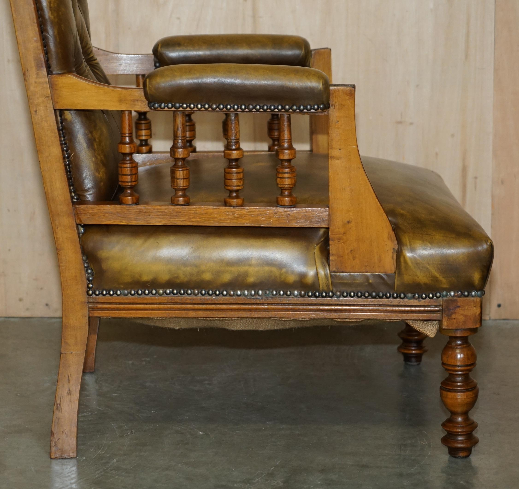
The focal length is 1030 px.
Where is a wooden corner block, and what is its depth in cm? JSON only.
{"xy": [461, 313], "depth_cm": 159.7}
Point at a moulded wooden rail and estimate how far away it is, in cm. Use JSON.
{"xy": [264, 309], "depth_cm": 162.5}
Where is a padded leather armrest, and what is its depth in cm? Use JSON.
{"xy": [238, 87], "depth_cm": 151.8}
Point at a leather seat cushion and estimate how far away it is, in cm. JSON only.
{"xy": [290, 251], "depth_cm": 159.4}
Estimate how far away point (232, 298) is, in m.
1.623
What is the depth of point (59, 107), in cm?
157.9
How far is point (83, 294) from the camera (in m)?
1.642
